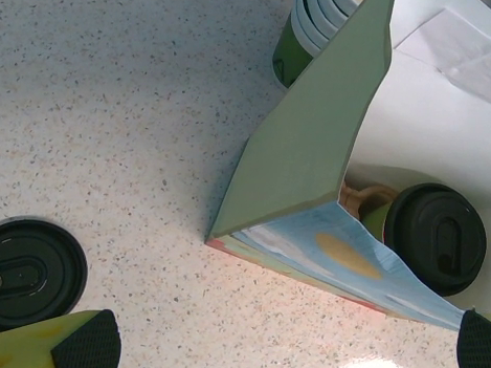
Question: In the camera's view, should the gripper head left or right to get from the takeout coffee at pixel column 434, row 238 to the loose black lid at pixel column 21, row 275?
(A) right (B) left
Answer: B

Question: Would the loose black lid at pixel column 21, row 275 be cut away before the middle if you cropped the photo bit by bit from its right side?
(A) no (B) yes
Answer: A

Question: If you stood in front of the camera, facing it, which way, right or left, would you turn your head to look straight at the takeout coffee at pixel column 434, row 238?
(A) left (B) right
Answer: A

